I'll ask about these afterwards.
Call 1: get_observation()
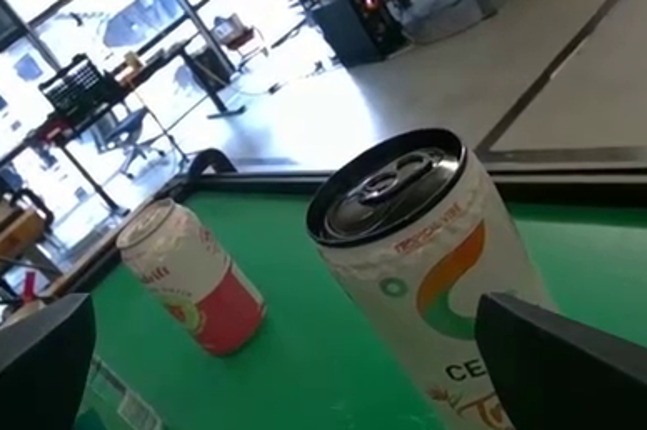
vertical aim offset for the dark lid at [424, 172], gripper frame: 0.6 inches up
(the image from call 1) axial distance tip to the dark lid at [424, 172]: 2.5 inches
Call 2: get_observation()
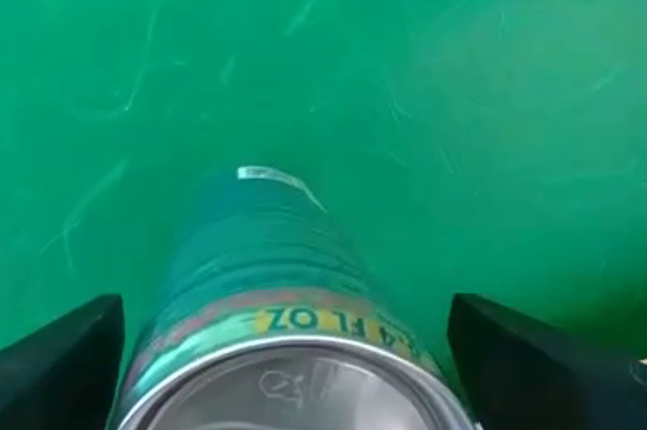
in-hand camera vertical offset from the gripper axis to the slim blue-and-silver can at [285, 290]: 0.6 inches up
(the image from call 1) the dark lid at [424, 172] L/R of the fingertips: right
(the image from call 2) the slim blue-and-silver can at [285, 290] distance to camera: 3.5 inches
